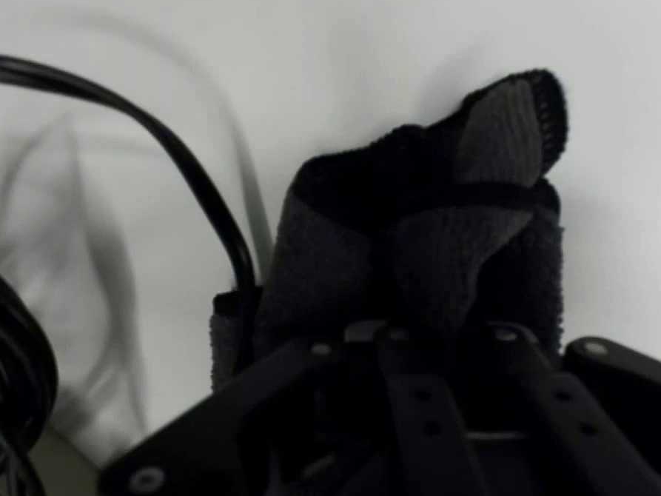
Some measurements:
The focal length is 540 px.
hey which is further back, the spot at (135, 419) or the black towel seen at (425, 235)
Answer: The spot at (135, 419)
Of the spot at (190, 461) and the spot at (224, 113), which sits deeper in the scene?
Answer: The spot at (224, 113)
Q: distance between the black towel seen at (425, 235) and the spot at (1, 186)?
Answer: 7.0 inches
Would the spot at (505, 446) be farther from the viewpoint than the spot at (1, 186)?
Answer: No
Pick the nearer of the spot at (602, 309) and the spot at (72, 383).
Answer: The spot at (602, 309)
